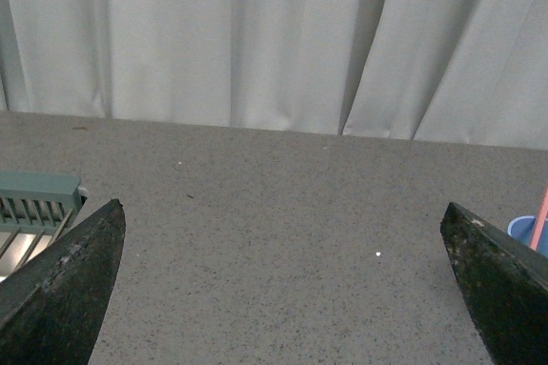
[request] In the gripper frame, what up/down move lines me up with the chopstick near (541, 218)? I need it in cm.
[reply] 15.3 down
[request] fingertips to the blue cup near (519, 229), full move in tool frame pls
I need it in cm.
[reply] 24.3 to the right / 17.1 down / 18.3 forward
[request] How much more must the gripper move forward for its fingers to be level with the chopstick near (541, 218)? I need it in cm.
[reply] 17.6
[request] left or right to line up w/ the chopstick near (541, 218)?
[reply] right
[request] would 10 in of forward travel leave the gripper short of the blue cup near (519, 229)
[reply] no
